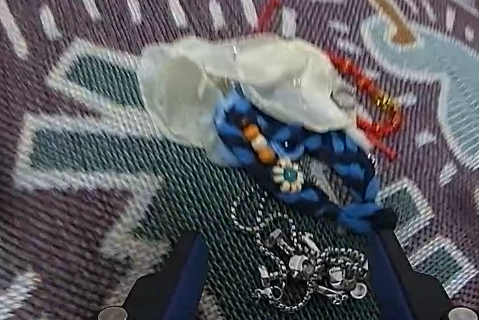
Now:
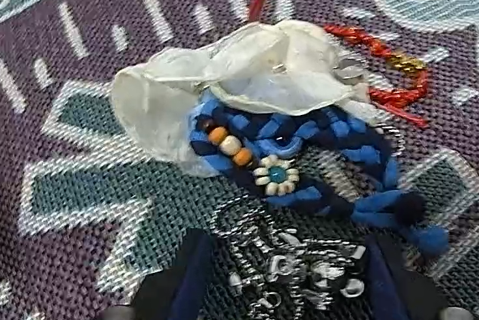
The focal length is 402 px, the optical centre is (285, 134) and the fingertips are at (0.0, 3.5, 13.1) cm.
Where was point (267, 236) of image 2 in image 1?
[290, 237]
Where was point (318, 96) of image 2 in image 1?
[331, 117]
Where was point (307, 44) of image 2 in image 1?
[322, 68]
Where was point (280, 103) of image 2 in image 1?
[305, 117]
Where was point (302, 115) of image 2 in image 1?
[320, 130]
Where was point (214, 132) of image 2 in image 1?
[248, 130]
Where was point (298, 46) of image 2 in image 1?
[315, 68]
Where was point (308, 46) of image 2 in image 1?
[322, 70]
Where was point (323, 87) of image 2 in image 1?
[332, 109]
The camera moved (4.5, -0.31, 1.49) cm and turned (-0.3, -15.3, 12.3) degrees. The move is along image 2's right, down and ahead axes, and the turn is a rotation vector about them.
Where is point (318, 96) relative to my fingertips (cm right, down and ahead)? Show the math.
Same point in image 1: (331, 117)
Lens distortion: small
Without the rotation = (331, 117) rotated by (0.3, 15.3, -12.3) degrees = (440, 92)
Disparity in x = 440 − 318 = 122 px
Pixels from centre = 440 − 285 = 155 px
Depth = (focal length × move right − pixels from centre × move ahead) / disparity = (402 × 4.5 − 155 × 1.49) / 122 = (1809 − 230.95) / 122 = 1578.05 / 122 = 12.9 cm
Right of the camera = (x − centre x) × depth / focal length = (318 − 285) × 12.9 / 402 = 1.1 cm
Down from the camera = (y − centre y) × depth / focal length = (96 − 134) × 12.9 / 402 = -1.2 cm
Offset = (right, down, depth) − fingertips = (1.1, -1.2, 12.9) − (0.0, 3.5, 13.1) = (1.1, -4.7, -0.2) cm
Between the fingers? no
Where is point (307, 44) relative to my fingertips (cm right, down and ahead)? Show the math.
Same point in image 1: (322, 68)
Lens distortion: small
Without the rotation = (322, 68) rotated by (0.3, 15.3, -12.3) degrees = (418, 43)
Disparity in x = 418 − 307 = 111 px
Pixels from centre = 418 − 285 = 133 px
Depth = (focal length × move right − pixels from centre × move ahead) / disparity = (402 × 4.5 − 133 × 1.49) / 111 = (1809 − 198.17) / 111 = 1610.83 / 111 = 14.5 cm
Right of the camera = (x − centre x) × depth / focal length = (307 − 285) × 14.5 / 402 = 0.8 cm
Down from the camera = (y − centre y) × depth / focal length = (44 − 134) × 14.5 / 402 = -3.2 cm
Offset = (right, down, depth) − fingertips = (0.8, -3.2, 14.5) − (0.0, 3.5, 13.1) = (0.8, -6.7, 1.4) cm
Between the fingers? no
